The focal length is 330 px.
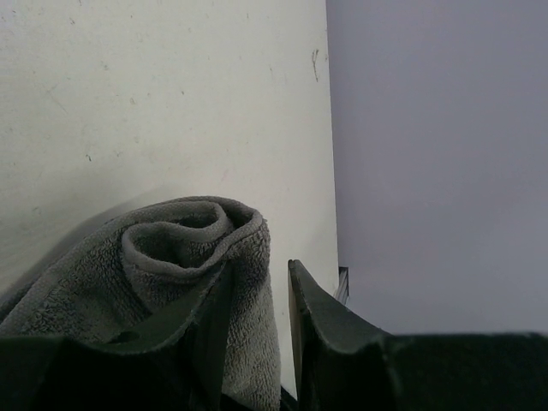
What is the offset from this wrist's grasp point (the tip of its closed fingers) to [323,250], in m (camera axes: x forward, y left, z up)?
(0.427, -0.083, -0.048)

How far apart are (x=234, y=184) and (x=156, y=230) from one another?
13.5 cm

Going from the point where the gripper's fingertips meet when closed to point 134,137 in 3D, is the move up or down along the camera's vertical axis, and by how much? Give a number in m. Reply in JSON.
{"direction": "up", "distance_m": 0.062}

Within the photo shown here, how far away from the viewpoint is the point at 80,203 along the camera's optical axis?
0.146 meters

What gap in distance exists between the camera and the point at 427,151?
60.9cm

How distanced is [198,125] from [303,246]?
0.276 meters

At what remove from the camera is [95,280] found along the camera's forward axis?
139 mm

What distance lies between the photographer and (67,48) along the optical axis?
0.138 m

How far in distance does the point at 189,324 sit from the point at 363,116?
60.7 centimetres

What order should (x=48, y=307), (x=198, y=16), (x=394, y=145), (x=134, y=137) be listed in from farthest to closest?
1. (x=394, y=145)
2. (x=198, y=16)
3. (x=134, y=137)
4. (x=48, y=307)

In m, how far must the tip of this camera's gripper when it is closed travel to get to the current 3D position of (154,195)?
0.081

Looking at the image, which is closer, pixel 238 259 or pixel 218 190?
pixel 238 259

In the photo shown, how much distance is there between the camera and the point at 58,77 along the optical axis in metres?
0.135

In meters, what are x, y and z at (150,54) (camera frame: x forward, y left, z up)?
(0.182, 0.071, 0.085)

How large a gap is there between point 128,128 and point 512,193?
2.110 ft

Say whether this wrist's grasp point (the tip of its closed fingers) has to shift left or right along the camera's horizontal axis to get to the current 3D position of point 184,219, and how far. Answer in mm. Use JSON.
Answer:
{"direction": "left", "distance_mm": 35}

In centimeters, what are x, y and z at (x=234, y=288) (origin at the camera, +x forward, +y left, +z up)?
(14.6, 2.0, -3.5)

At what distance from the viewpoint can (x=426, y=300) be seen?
725mm

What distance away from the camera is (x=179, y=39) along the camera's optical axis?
204 millimetres

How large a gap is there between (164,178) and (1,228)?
8.9cm

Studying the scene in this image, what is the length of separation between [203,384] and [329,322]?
0.035m

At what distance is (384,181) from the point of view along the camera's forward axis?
657mm

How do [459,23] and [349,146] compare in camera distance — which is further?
[349,146]

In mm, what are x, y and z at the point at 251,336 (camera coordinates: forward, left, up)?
(156, 13, -60)

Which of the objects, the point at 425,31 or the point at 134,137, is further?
the point at 425,31

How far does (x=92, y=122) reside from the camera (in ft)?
0.494

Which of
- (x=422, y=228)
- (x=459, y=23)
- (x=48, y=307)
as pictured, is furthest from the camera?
(x=422, y=228)
